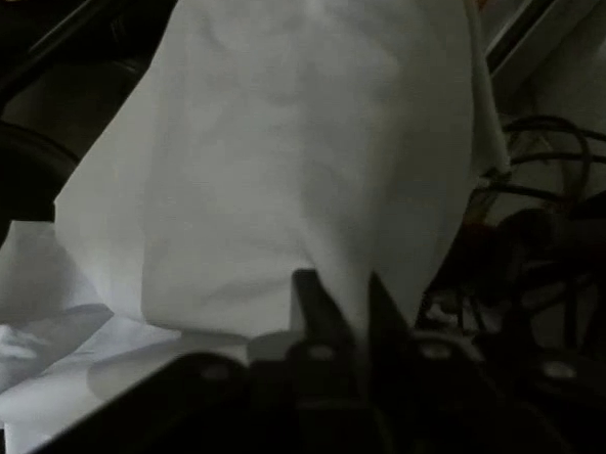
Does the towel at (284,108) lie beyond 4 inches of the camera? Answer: yes
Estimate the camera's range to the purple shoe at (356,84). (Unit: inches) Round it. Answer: not in frame
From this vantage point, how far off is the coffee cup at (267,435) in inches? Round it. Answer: no coffee cup visible
